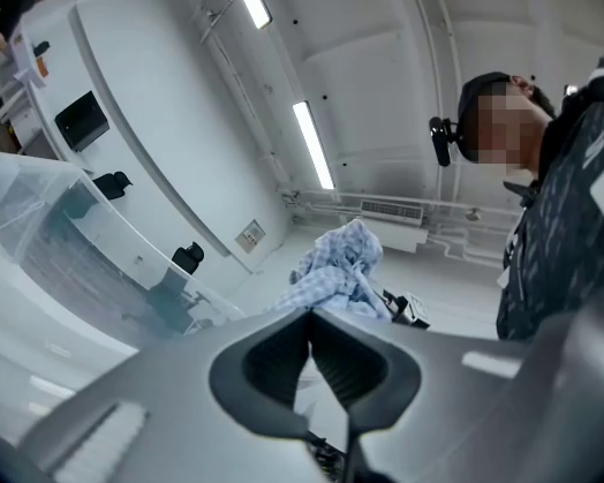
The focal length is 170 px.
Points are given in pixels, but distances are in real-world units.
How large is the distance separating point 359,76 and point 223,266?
3.519 meters

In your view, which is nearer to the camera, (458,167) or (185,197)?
(458,167)

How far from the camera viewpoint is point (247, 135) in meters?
2.611

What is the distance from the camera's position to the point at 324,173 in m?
2.171

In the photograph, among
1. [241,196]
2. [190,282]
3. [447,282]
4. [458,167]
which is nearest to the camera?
[190,282]

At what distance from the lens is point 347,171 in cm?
263.7

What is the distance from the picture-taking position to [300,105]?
156.0 centimetres

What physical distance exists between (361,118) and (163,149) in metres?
2.706

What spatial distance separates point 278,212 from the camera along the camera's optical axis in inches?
141.33

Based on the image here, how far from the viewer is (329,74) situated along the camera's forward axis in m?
1.575

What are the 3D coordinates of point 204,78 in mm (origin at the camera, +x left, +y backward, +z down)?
(1518, -1780, -2430)

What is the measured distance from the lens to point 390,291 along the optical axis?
241.3cm

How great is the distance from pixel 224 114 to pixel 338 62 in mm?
1874

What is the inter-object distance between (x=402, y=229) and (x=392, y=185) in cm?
73.2

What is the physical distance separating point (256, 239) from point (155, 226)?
5.796ft

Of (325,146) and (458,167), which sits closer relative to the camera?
(458,167)

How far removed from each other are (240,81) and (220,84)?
48.3cm

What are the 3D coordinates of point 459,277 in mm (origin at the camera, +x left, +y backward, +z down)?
(-2350, -2088, 601)

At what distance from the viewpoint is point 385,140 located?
192.4 cm

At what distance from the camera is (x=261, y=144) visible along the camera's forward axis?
8.938 feet

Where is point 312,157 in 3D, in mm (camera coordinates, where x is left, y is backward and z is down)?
(-140, -2063, -1077)

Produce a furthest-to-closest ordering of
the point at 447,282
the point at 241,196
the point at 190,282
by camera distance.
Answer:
the point at 241,196 → the point at 447,282 → the point at 190,282

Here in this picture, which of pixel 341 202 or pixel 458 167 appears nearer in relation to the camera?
pixel 458 167
